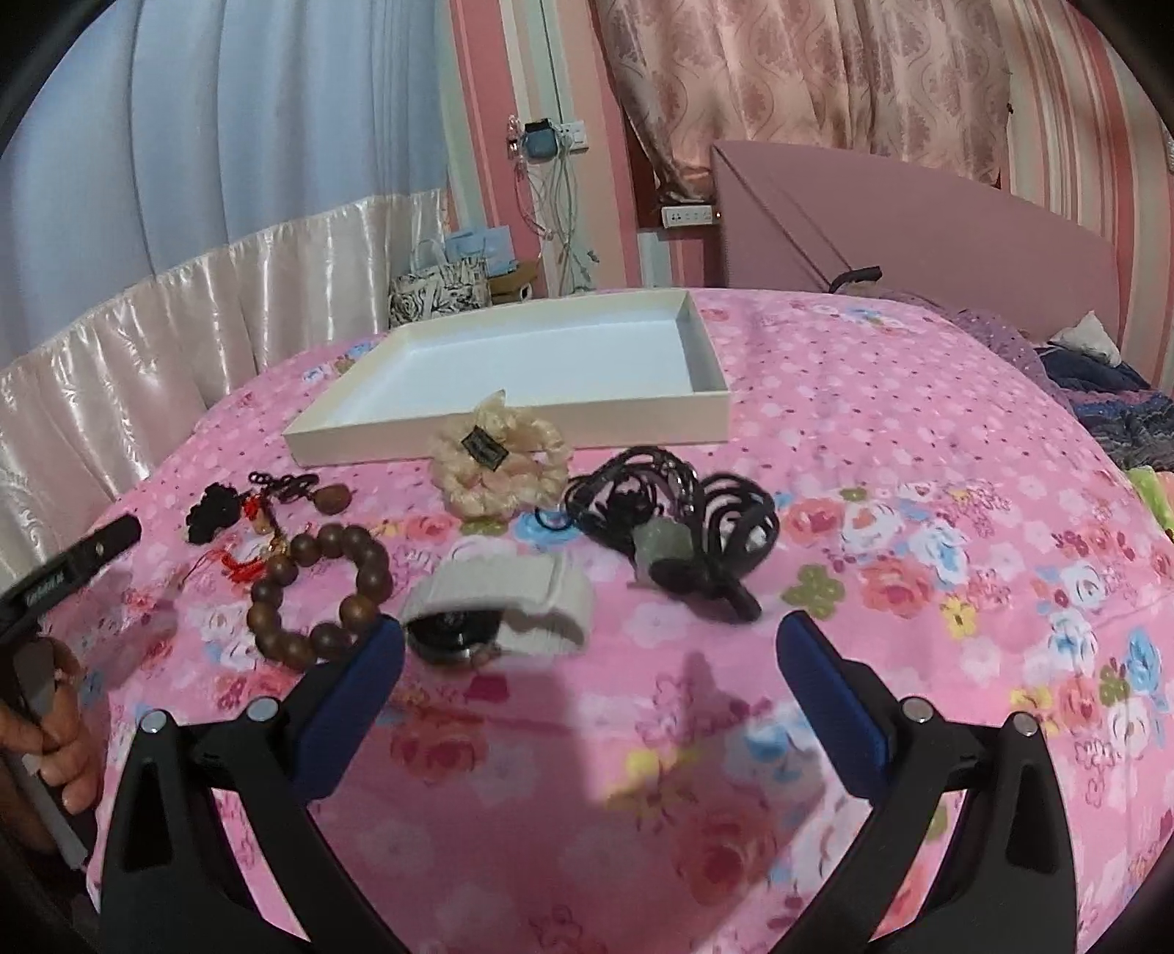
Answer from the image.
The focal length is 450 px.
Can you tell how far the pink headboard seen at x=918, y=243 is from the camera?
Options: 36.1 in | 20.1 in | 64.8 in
36.1 in
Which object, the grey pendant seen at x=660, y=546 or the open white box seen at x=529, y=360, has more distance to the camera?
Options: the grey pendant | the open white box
the open white box
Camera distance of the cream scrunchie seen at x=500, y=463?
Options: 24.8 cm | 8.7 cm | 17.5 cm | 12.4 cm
24.8 cm
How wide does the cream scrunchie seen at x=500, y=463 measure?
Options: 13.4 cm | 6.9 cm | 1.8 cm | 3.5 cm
6.9 cm
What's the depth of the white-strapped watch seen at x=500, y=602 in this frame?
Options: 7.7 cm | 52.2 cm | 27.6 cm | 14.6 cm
14.6 cm
